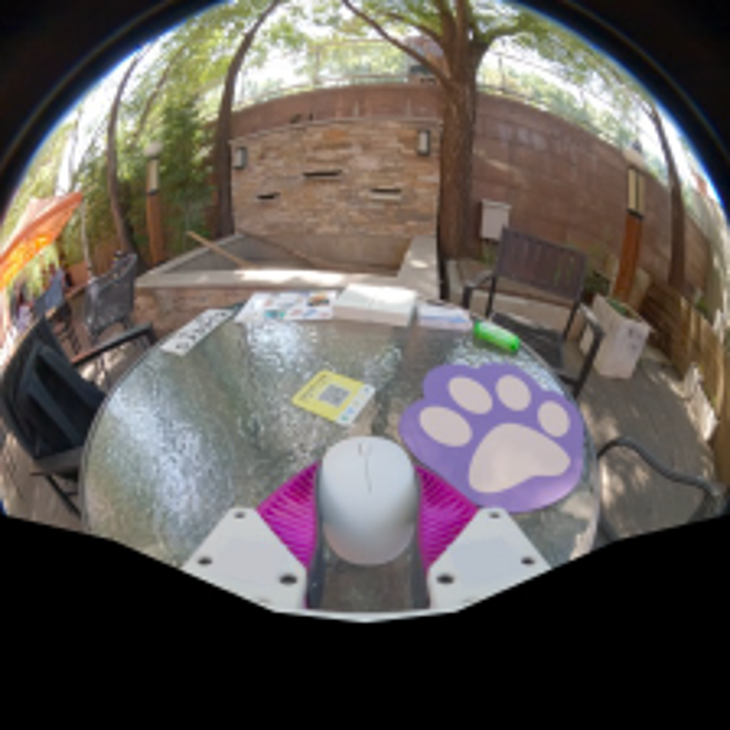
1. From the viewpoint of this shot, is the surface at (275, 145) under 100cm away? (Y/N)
N
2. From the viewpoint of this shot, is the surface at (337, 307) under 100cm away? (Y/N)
Y
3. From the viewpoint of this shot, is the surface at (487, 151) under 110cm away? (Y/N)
N
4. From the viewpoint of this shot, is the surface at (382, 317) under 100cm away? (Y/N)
Y
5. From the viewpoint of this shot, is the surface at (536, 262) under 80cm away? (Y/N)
N
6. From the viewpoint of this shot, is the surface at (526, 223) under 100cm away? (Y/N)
N
